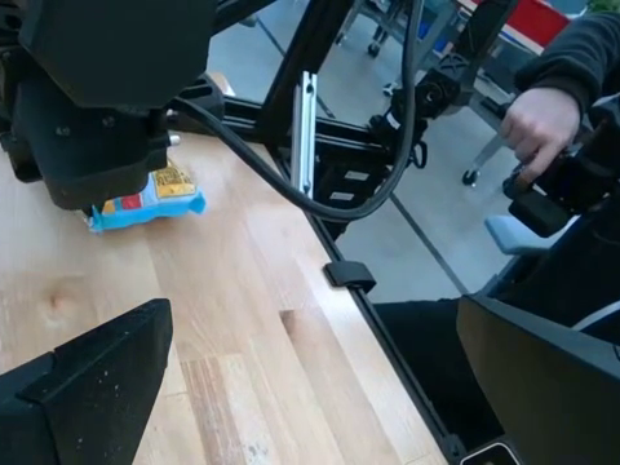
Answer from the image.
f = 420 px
(1) what is distance of the point at (190, 439) to the camera
Solution: About 24.1 cm
(2) Estimate, in the real 3D scene, the distance from the point at (31, 189) to the point at (304, 67).
Solution: About 31.4 cm
(3) If I'm looking through this camera, how far away is the point at (304, 67)?
Solution: About 48.2 cm
(4) If you measured straight from the point at (407, 299) to the point at (190, 439) with a ruler, what would you get?
Solution: About 179.2 cm
(5) The point at (31, 189) or the point at (407, 299), which one's closer?
Solution: The point at (31, 189)
(6) Which is at a greater distance from the camera, the point at (193, 98) or the point at (264, 75)?
Solution: The point at (264, 75)
(7) Is the point at (363, 322) less than 95 cm from the camera?
Solution: Yep
(8) Find the distance between the point at (193, 98) and the point at (363, 322).
Solution: About 25.0 cm
